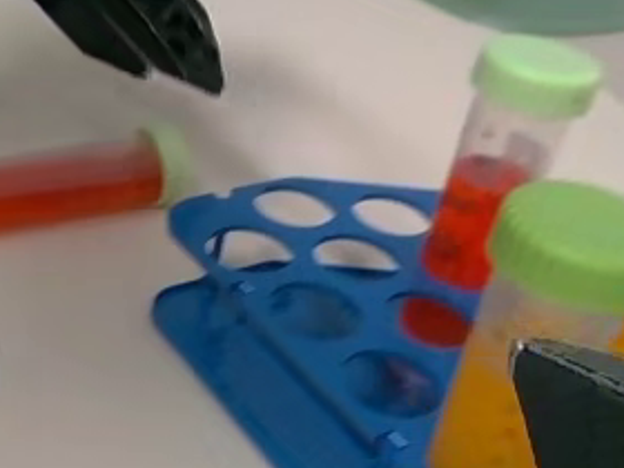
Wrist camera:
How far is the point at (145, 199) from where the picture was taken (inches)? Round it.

15in.

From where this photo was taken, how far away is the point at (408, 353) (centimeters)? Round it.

27cm.

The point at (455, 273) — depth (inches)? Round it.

12in.

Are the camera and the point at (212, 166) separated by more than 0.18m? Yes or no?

Yes.

